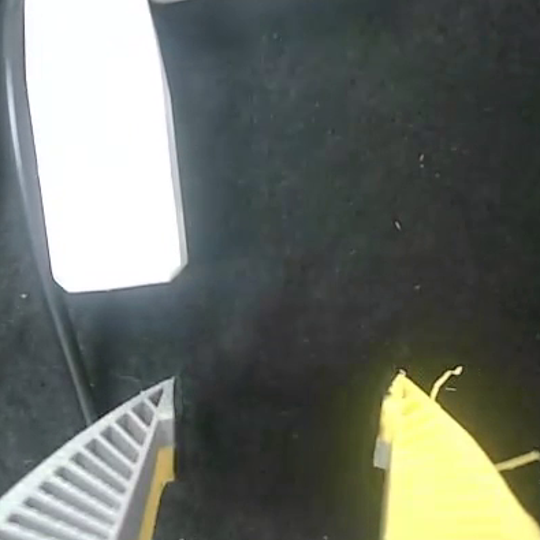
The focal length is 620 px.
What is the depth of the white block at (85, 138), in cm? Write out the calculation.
Real span ≈ 2.2 cm
Endpoints: (35, 145), (173, 128)
Span in the image = √((173 − 35)² + (145 − 128)²) = 139 px
Distance = focal length × real span ÷ span in the image = 620 × 2.2 ÷ 139 = 9.8 cm
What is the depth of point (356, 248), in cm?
13.0
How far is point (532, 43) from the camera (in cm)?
12.6
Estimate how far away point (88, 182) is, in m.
0.100
